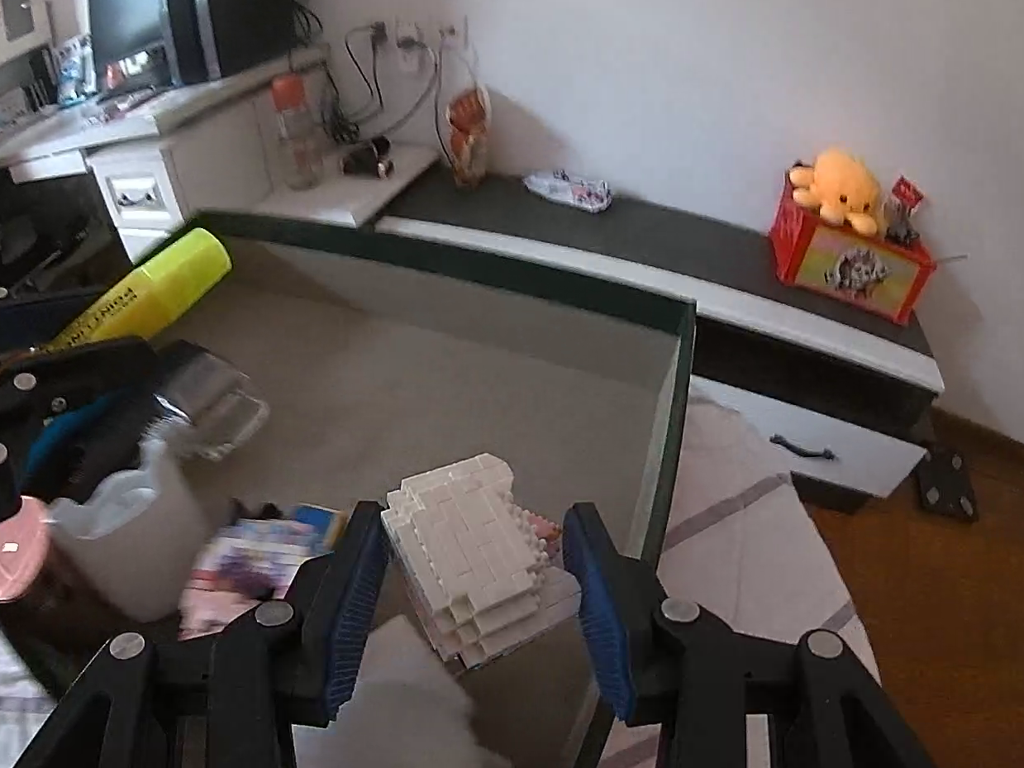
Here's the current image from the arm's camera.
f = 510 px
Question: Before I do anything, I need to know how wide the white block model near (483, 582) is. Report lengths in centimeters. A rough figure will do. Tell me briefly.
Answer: Measured across, the white block model near (483, 582) comes to 3cm.

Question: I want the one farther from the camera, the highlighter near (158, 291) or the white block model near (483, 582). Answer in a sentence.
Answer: Between the highlighter near (158, 291) and the white block model near (483, 582), the one lying at greater depth is the highlighter.

